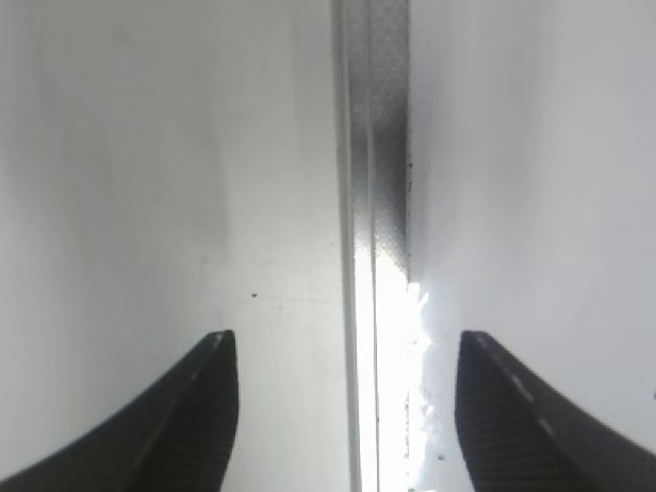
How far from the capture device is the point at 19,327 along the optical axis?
0.165m

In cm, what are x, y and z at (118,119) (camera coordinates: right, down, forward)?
(-5.8, -3.5, 14.6)

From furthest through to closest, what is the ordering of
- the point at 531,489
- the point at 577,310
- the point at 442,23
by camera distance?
the point at 577,310 → the point at 442,23 → the point at 531,489

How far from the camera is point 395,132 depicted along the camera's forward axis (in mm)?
147

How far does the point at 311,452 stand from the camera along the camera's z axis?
7.16 inches

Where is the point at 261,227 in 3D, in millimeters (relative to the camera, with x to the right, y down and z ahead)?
(-20, -6, 157)

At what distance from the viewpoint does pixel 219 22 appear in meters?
0.138

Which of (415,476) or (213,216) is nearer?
(213,216)

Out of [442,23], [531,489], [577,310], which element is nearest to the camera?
[531,489]

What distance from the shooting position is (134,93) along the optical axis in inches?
5.64

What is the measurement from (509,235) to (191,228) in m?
0.095

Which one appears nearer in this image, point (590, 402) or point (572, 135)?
point (572, 135)

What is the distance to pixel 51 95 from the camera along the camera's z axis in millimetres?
143

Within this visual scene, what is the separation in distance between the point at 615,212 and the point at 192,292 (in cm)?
12.9

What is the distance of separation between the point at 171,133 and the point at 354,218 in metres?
0.057

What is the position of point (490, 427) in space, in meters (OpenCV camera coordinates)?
(0.030, 0.033, 0.097)

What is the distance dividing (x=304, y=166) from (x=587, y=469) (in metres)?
0.105

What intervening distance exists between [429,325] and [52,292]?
0.117 meters

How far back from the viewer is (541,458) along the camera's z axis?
7.5cm

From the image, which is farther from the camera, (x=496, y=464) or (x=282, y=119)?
(x=282, y=119)

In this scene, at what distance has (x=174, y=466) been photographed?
3.17 inches

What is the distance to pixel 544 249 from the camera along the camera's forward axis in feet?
0.520

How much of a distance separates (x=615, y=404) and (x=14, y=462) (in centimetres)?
20.2
